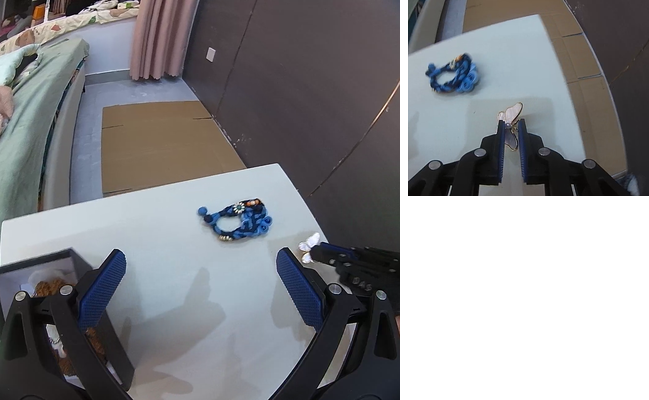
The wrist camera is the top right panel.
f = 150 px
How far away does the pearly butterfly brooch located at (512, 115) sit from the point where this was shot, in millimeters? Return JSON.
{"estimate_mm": 131}

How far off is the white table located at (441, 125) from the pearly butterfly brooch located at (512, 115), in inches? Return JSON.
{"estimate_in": 3.7}

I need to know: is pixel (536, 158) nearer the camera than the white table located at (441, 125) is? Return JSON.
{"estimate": true}

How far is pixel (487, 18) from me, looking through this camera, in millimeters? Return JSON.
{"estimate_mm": 807}

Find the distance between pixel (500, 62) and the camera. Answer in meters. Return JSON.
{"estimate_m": 0.177}

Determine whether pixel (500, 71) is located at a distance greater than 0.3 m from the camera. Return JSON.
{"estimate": false}

